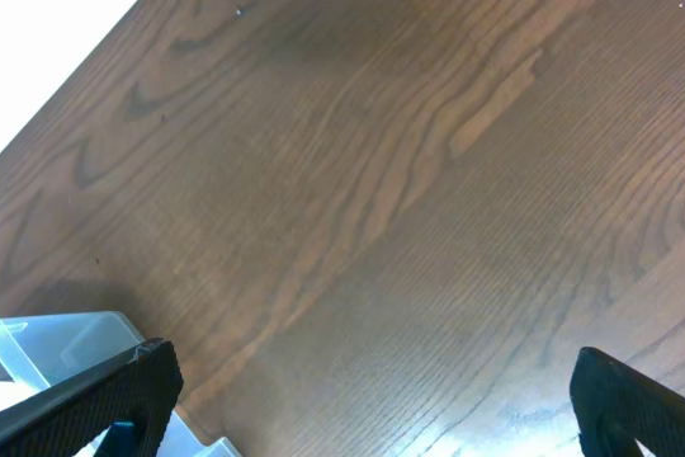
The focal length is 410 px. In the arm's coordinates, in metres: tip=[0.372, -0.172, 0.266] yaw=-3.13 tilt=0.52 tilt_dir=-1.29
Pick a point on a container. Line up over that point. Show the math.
Container: pixel (55, 343)
Where the gripper would land: (416, 289)
Gap right in the picture ≈ -0.288 m
Gap up in the picture ≈ -0.044 m
Picture right, in the arm's axes = (cos(yaw), sin(yaw)) = (cos(-3.13), sin(-3.13)) = (-1.000, -0.012)
Picture up, in the arm's axes = (-sin(yaw), cos(yaw)) = (0.012, -1.000)
Move = gap right * picture right + gap up * picture up = -0.288 * (-1.000, -0.012) + (-0.044) * (0.012, -1.000) = (0.287, 0.047) m
Target = tip + move = (0.372, -0.172) + (0.287, 0.047) = (0.659, -0.125) m
Length of the move = sqrt(0.287^2 + 0.047^2) = 0.291 m
Already lined up (within 0.02 m)? 0.291 >= 0.02, so no
